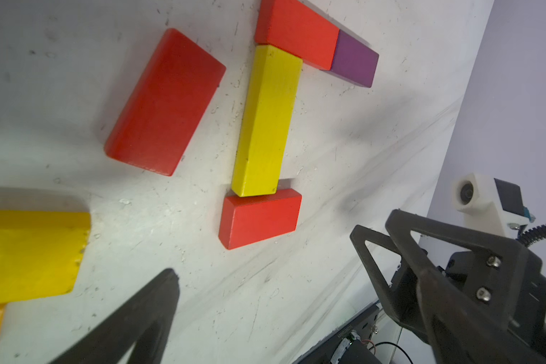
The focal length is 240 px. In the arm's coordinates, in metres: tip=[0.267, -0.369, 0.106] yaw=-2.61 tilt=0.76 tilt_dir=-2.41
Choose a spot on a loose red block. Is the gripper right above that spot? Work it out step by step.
Loose red block: at (166, 102)
Going straight down, the gripper lands at: (208, 196)
Offset right in the picture ~ -0.019 m
Offset up in the picture ~ 0.061 m
Picture right, in the arm's axes = (cos(yaw), sin(yaw)) = (cos(-2.61), sin(-2.61)) = (-0.862, -0.507)
Picture up, in the arm's axes = (-sin(yaw), cos(yaw)) = (0.507, -0.862)
Move = offset right * picture right + offset up * picture up = -0.019 * (-0.862, -0.507) + 0.061 * (0.507, -0.862) = (0.047, -0.043) m
New position = tip + move = (0.267, -0.369) + (0.047, -0.043) = (0.314, -0.412) m
Length of the move = sqrt(0.047**2 + (-0.043)**2) = 0.064 m
Lined up (within 0.02 m)? 0.064 >= 0.02, so no
